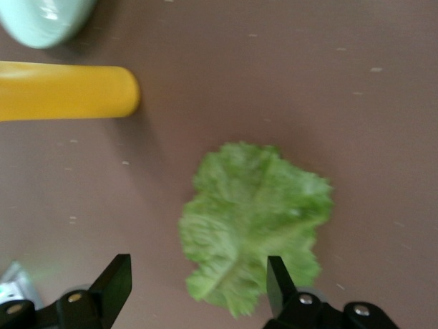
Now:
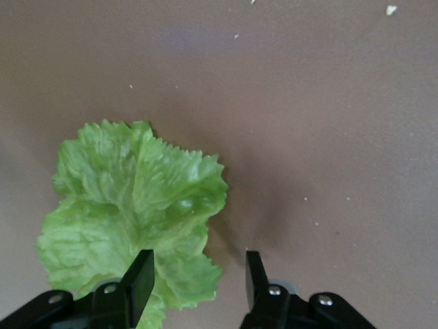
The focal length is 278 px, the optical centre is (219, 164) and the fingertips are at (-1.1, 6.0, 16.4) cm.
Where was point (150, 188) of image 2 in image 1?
[273, 195]
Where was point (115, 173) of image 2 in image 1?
[243, 181]
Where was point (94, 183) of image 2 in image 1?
[226, 186]
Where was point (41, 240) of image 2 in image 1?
[181, 221]
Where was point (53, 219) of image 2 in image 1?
[189, 208]
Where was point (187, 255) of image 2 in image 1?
[294, 250]
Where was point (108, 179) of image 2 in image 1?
[238, 185]
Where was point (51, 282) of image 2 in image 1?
[185, 253]
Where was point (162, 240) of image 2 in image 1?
[270, 237]
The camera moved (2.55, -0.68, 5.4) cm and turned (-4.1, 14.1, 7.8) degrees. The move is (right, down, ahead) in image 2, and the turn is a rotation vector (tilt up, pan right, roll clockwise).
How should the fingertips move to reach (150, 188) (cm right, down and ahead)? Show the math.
Match in image 1: (273, 195)
Lens distortion: small
Corrected for the turn = (273, 195) rotated by (4.1, -14.1, -7.8) degrees = (206, 172)
Disparity in x = 206 − 150 = 56 px
Pixels from centre = 206 − 219 = -13 px
Depth = (focal length × move right − pixels from centre × move ahead) ÷ disparity = (278 × 2.55 − (-13) × 5.4) ÷ 56 = (708.9 − (-70.2)) ÷ 56 = 779.1 ÷ 56 = 13.9 cm
Right of the camera = (x − centre x) × depth ÷ focal length = (150 − 219) × 13.9 ÷ 278 = -3.5 cm
Down from the camera = (y − centre y) × depth ÷ focal length = (188 − 164) × 13.9 ÷ 278 = 1.2 cm
From the fingertips = (right, down, depth) − fingertips = (-3.5, 1.2, 13.9) − (-1.1, 6.0, 16.4) = (-2.4, -4.8, -2.5) cm
Is that point where the fingertips would close? no
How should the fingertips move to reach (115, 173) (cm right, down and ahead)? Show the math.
Match in image 1: (243, 181)
Lens distortion: small
Corrected for the turn = (243, 181) rotated by (4.1, -14.1, -7.8) degrees = (175, 162)
Disparity in x = 175 − 115 = 60 px
Pixels from centre = 175 − 219 = -44 px
Depth = (focal length × move right − pixels from centre × move ahead) ÷ disparity = (278 × 2.55 − (-44) × 5.4) ÷ 60 = (708.9 − (-237.6)) ÷ 60 = 946.5 ÷ 60 = 15.8 cm
Right of the camera = (x − centre x) × depth ÷ focal length = (115 − 219) × 15.8 ÷ 278 = -5.9 cm
Down from the camera = (y − centre y) × depth ÷ focal length = (173 − 164) × 15.8 ÷ 278 = 0.5 cm
From the fingertips = (right, down, depth) − fingertips = (-5.9, 0.5, 15.8) − (-1.1, 6.0, 16.4) = (-4.8, -5.5, -0.6) cm
Is that point where the fingertips would close? no
